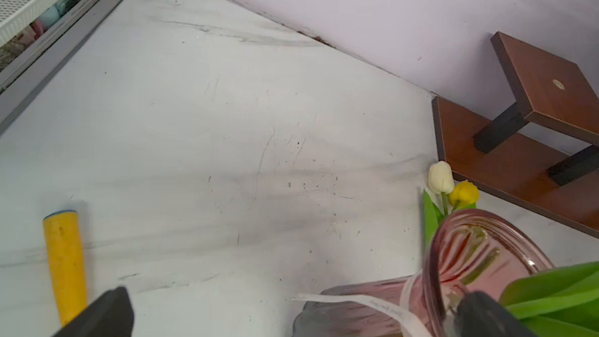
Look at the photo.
Does the yellow plastic scoop at x=63, y=239 sit on the left-hand side of the gripper in this picture? (yes/no)
Yes

Estimate how much forward motion is left before the fingertips draw even with the yellow plastic scoop at x=63, y=239. Measure in millimeters. Number only.
144

